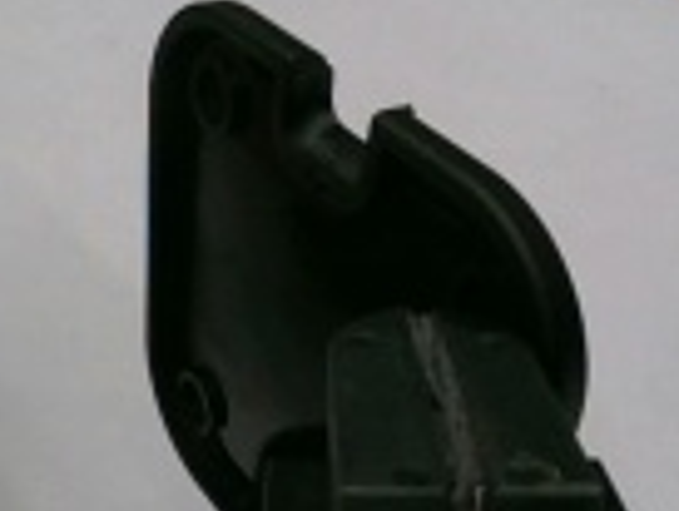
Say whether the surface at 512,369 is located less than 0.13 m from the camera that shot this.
yes
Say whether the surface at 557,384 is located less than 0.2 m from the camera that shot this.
yes
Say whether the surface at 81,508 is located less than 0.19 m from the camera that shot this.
no
